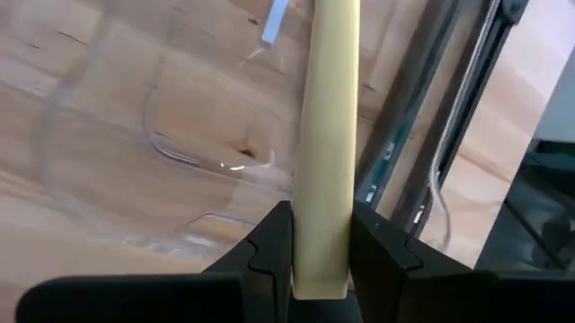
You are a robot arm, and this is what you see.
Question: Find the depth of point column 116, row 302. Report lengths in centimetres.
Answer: 3.5 cm

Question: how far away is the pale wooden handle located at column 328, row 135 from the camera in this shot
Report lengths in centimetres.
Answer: 9.4 cm

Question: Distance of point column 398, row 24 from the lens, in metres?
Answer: 0.240 m

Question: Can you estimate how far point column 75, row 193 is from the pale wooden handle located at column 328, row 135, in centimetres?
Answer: 17.7 cm

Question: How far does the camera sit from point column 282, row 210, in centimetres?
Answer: 9.5 cm

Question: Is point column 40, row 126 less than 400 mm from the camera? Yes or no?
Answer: yes

